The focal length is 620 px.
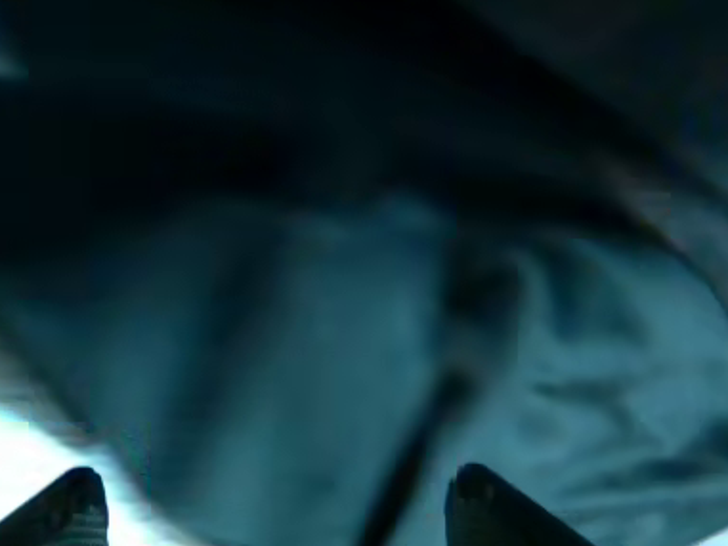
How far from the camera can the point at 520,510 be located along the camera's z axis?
0.078m

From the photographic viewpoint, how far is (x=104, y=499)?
0.296 feet

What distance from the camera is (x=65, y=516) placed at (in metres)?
0.073

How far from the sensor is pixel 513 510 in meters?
0.078

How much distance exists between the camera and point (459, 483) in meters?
0.094

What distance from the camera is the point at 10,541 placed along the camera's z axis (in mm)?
63

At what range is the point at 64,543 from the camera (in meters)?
0.072
